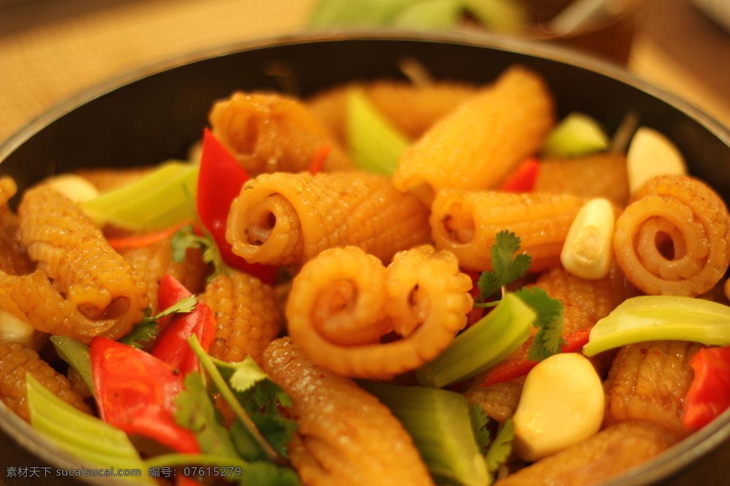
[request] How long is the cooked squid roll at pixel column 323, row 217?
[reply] Maybe 5.0 cm.
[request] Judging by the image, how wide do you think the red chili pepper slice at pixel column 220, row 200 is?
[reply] Just about 1.7 cm.
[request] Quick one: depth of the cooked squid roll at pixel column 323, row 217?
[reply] 24.5 cm or so.
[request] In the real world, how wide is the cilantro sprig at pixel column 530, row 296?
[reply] It measures about 1.6 cm.
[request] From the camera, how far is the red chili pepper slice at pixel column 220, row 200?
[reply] Roughly 27.5 cm from the viewpoint.
